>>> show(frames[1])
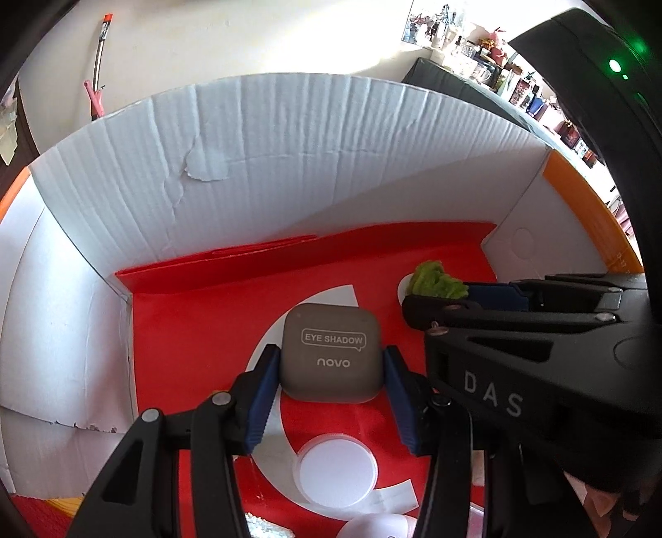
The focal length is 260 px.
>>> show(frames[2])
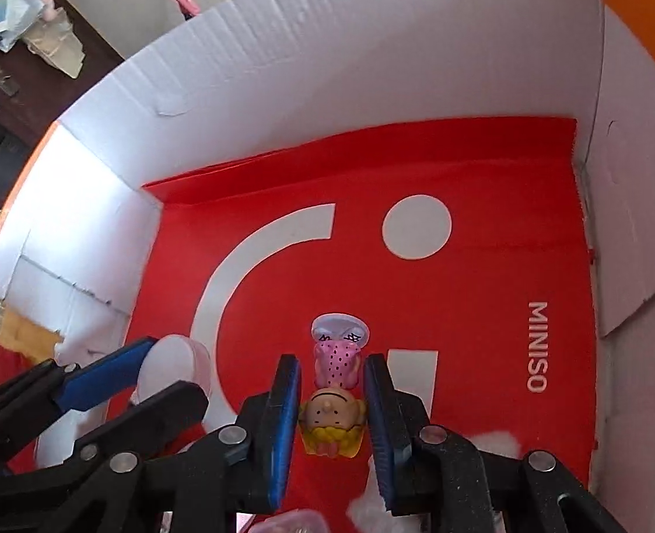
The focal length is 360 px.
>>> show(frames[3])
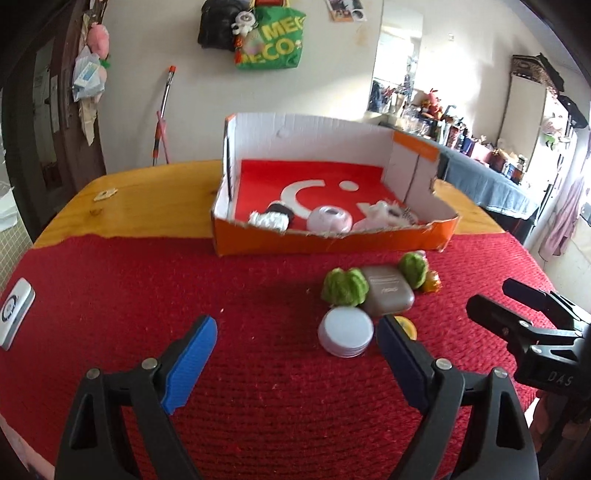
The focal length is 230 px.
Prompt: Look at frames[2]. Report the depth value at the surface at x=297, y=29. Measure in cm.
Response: About 12.1 cm.

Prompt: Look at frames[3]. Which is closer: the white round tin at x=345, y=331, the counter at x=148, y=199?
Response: The closer one is the white round tin.

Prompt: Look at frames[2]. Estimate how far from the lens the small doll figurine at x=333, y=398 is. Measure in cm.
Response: Looks like 10.3 cm.

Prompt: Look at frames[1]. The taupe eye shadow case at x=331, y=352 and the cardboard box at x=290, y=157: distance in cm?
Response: Roughly 8.2 cm.

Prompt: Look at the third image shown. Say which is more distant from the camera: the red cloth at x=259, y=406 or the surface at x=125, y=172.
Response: The more distant is the surface at x=125, y=172.

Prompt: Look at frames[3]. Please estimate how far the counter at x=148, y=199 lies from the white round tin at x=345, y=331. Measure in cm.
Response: roughly 32.4 cm

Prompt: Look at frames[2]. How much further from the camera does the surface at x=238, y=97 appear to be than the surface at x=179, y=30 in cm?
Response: The surface at x=238, y=97 is 3.1 cm farther back.

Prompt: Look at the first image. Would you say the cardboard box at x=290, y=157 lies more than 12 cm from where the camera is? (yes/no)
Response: no

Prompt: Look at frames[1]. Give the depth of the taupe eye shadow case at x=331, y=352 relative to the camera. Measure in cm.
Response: The taupe eye shadow case at x=331, y=352 sits about 10.9 cm away.

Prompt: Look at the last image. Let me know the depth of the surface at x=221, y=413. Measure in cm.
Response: Maybe 10.6 cm.

